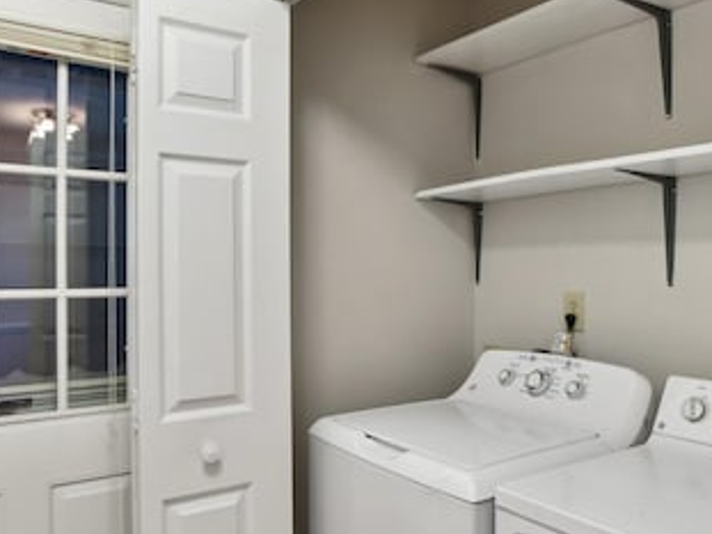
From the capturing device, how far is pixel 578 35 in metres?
2.02

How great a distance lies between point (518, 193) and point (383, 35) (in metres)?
0.73

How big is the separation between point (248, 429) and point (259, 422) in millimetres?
35

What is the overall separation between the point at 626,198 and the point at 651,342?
44cm

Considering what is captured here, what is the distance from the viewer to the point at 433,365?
2.31m

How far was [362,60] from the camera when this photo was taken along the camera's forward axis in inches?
87.3

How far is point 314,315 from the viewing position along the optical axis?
2076mm

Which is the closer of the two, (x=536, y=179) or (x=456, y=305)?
(x=536, y=179)

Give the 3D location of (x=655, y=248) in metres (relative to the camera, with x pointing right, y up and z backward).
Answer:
(0.88, 0.05, -1.81)

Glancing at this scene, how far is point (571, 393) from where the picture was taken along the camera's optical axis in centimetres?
172

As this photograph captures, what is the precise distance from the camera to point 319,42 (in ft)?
6.99

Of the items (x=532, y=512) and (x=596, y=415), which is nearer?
(x=532, y=512)

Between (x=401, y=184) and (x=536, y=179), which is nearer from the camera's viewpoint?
(x=536, y=179)

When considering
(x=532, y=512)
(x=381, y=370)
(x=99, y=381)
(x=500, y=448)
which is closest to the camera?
(x=532, y=512)

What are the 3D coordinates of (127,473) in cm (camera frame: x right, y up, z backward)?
(-63, -58, -179)

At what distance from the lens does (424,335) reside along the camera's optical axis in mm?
2297

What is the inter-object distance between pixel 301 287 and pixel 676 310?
1.12m

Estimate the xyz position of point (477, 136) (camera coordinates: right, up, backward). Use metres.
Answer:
(0.48, 0.50, -2.47)

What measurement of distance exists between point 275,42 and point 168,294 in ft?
2.38

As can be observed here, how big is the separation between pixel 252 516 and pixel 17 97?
1.24 m

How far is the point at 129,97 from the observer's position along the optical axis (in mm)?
1737

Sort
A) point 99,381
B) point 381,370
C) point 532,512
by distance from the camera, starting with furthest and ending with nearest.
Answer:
1. point 381,370
2. point 99,381
3. point 532,512

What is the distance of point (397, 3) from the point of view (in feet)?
7.56
